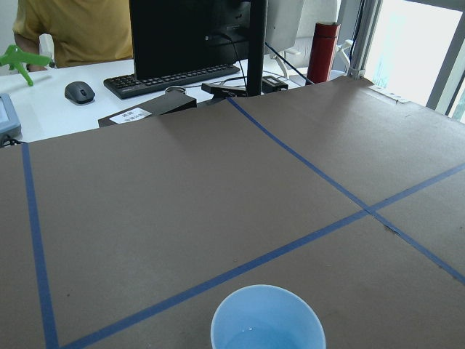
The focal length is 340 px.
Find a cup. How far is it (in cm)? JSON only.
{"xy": [268, 323], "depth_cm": 27.3}
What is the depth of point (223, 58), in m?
0.837
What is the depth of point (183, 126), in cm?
64.7
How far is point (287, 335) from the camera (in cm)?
26.7
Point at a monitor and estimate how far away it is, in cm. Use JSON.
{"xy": [196, 37], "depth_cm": 75.7}
